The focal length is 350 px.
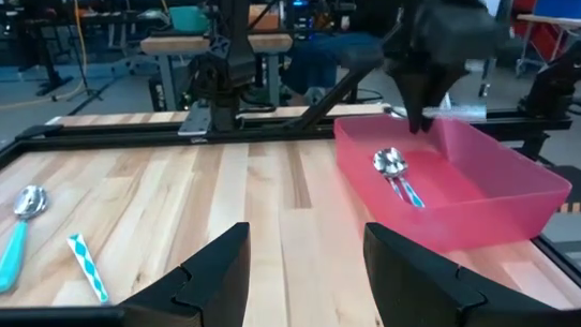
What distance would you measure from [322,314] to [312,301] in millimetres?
16

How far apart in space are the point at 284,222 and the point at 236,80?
0.890 feet

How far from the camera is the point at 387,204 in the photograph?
0.383 m

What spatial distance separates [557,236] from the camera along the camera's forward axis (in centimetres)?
170.0

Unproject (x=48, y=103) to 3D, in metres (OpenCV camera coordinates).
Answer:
(-2.510, -0.624, 3.488)

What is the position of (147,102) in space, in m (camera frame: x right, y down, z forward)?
(-1.467, -0.623, 3.502)

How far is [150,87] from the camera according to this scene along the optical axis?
2.504 metres

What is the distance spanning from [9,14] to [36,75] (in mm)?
1075

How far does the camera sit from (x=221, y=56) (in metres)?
0.553

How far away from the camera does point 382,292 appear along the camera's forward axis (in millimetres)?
92

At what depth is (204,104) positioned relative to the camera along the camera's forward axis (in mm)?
737

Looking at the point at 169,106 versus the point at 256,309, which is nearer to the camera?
the point at 256,309

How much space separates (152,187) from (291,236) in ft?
0.744

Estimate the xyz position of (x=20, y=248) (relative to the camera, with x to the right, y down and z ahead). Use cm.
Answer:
(-29.8, 9.3, 36.3)

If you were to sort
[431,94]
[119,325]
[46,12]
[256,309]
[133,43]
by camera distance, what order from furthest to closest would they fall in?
[133,43]
[46,12]
[431,94]
[256,309]
[119,325]

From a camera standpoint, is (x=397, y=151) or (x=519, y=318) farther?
(x=397, y=151)

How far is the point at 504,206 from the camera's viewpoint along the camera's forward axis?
0.354 metres

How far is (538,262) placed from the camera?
14.14 inches

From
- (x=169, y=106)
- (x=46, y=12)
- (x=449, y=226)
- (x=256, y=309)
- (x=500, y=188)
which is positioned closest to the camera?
(x=256, y=309)

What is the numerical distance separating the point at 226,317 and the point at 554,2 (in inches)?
167.29

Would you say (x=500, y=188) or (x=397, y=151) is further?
(x=397, y=151)

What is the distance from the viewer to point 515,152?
429 mm

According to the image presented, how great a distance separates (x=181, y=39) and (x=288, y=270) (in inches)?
70.25
